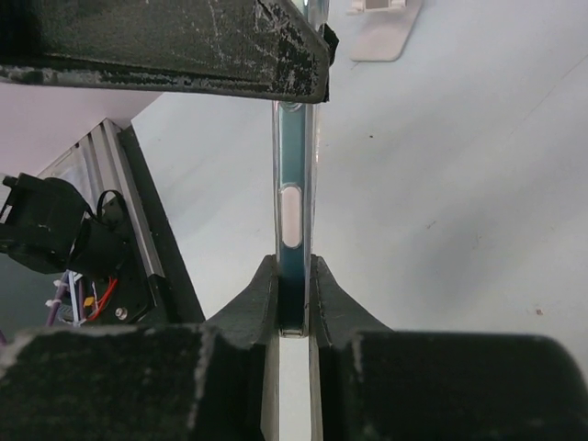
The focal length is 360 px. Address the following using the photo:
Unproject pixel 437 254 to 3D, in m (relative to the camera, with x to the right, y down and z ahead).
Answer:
(0.119, 0.026, 0.306)

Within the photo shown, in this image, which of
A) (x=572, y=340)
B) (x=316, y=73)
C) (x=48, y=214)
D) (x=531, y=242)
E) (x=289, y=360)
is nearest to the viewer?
(x=316, y=73)

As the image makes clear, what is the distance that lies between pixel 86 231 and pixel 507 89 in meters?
0.46

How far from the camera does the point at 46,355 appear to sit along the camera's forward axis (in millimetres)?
33

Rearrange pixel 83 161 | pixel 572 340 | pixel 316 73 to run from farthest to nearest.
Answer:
pixel 83 161 > pixel 572 340 > pixel 316 73

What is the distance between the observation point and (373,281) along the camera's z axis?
1.048 ft

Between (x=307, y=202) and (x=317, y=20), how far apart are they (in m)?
0.05

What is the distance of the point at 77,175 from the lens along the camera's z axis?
1.956 ft

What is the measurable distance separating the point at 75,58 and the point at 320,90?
55 millimetres

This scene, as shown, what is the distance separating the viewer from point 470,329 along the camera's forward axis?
0.893ft

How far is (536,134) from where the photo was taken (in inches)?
12.45

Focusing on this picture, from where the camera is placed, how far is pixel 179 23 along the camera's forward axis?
0.255 feet

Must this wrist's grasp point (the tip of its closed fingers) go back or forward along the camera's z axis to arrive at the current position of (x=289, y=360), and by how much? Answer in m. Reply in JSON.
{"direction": "forward", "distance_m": 0.169}

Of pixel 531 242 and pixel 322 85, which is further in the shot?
pixel 531 242

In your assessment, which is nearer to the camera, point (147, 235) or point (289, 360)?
point (289, 360)

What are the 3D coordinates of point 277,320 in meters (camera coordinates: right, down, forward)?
(-0.006, 0.030, 0.112)

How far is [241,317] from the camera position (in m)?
0.08

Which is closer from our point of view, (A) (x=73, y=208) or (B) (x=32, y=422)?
(B) (x=32, y=422)

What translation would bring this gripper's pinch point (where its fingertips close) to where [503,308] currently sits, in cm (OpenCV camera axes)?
(15.6, 4.7, 12.0)

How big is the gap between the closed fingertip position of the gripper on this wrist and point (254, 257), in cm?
23.8

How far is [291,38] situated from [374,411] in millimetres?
75

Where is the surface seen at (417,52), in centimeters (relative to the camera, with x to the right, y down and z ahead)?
(13.9, -19.9, 41.4)

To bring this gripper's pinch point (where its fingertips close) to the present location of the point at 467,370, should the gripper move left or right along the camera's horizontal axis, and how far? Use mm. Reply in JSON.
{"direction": "right", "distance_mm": 16}

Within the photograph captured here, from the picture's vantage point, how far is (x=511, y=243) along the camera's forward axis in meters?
0.29

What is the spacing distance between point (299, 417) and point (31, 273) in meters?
0.47

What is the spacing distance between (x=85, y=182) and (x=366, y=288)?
0.49 metres

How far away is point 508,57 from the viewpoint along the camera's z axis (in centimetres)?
36.2
